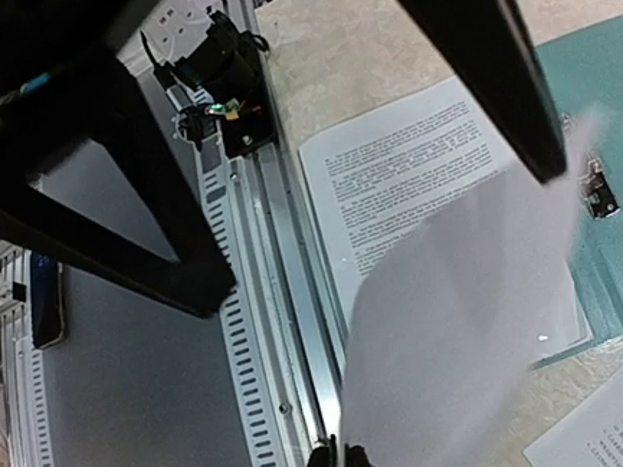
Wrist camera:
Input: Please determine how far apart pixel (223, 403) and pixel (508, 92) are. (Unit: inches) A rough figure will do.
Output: 19 inches
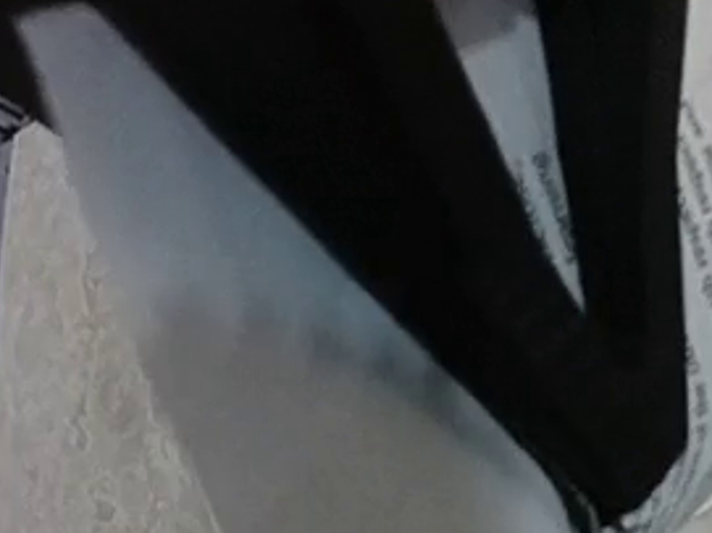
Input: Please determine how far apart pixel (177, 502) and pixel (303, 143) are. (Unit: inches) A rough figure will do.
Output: 22 inches
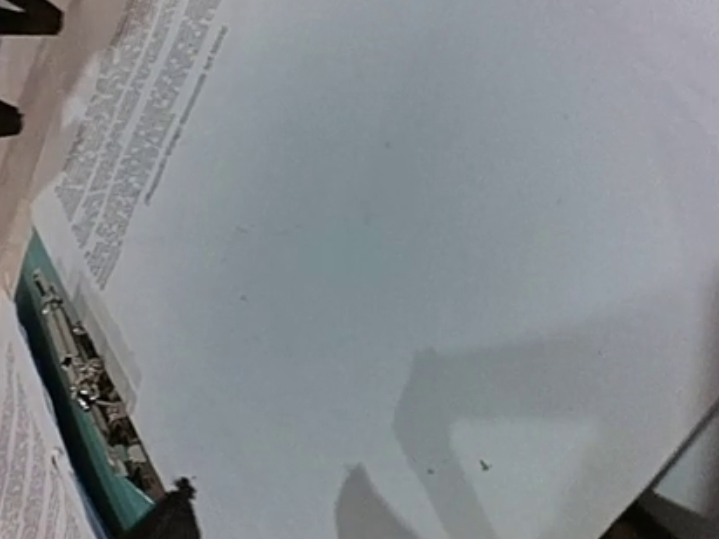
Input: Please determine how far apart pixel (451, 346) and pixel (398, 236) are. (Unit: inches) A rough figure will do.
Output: 1 inch
